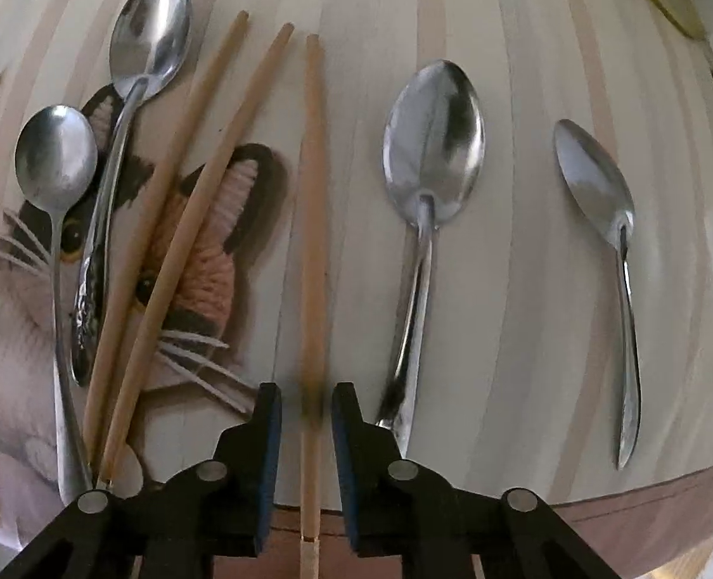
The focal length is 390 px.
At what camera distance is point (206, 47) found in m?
0.114

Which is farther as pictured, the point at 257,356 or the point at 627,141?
the point at 627,141

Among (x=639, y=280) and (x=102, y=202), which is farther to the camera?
(x=639, y=280)

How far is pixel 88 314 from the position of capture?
4.20 inches

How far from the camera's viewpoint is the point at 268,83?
0.385 ft

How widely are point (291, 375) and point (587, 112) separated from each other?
15.8 cm

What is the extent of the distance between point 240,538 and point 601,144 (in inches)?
7.17

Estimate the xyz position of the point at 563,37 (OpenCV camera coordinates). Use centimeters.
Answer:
(9.9, -11.4, 13.4)

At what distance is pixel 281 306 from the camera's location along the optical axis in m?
0.118

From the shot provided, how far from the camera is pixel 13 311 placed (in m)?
0.104

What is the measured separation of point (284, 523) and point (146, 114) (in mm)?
150

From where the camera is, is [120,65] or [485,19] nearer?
[120,65]

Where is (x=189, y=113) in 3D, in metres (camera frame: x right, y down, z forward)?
(-0.054, -0.059, 0.112)

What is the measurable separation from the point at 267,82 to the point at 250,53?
0.049 ft

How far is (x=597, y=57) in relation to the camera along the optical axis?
136 mm

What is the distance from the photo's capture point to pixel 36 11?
102 mm

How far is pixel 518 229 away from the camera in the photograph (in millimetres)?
128

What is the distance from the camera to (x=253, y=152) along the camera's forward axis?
11.6 cm

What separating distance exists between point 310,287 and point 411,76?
8.2cm

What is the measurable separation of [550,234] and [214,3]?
15.3 cm

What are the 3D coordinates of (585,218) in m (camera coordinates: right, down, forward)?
(0.090, -0.027, 0.133)
